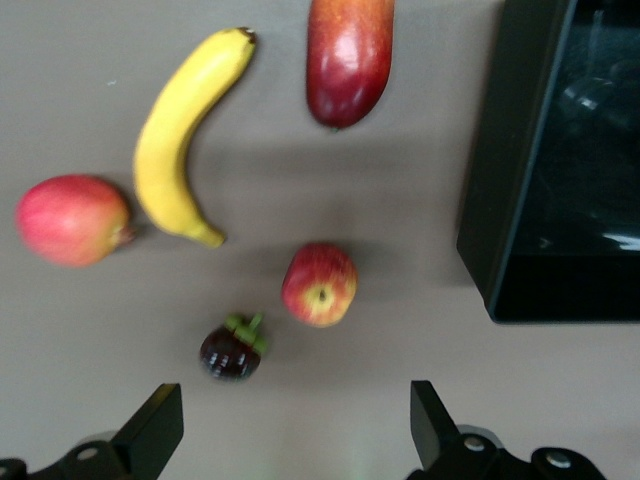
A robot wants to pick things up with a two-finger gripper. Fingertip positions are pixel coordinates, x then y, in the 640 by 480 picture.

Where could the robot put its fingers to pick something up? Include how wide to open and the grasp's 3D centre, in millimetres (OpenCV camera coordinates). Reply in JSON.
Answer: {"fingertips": [[271, 278], [366, 278]], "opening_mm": 89, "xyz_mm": [-4, 32, 365]}

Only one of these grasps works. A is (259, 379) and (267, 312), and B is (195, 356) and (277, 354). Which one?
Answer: B

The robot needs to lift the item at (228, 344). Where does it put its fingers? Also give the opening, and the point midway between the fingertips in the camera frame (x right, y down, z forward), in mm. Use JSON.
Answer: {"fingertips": [[194, 333], [273, 355]], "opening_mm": 85, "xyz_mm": [-94, 106, 409]}

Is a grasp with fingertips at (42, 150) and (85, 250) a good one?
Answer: No

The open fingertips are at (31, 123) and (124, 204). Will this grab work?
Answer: No

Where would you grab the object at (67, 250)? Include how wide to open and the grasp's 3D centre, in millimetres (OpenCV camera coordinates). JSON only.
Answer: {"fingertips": [[39, 174], [112, 260]], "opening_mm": 90, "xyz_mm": [-212, -21, 332]}

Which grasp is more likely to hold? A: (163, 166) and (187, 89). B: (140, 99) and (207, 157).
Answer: B

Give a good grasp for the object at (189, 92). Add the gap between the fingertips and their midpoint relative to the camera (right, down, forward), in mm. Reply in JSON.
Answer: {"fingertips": [[138, 126], [207, 143]], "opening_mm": 59, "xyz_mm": [-130, -94, 334]}

